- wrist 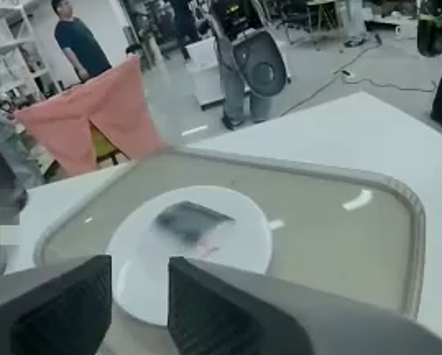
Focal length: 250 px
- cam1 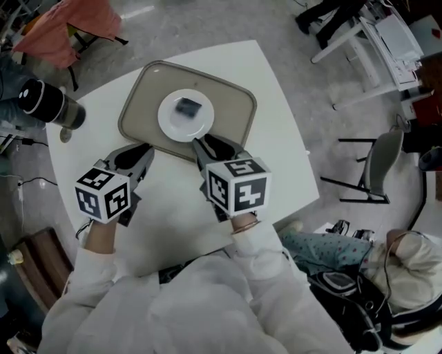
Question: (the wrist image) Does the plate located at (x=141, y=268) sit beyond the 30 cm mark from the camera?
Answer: Nope

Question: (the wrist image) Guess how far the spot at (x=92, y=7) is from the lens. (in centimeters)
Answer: Approx. 382.7 cm

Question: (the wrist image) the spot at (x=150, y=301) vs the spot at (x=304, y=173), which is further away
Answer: The spot at (x=304, y=173)

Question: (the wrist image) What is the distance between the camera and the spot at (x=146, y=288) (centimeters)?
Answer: Approx. 20.5 cm

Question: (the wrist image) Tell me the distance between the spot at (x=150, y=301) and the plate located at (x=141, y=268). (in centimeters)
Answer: Approx. 3.6 cm

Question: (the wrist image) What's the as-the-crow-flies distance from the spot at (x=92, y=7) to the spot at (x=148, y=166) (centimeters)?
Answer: Approx. 544.0 cm

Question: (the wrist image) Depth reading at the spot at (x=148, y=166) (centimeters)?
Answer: Approx. 36.7 cm

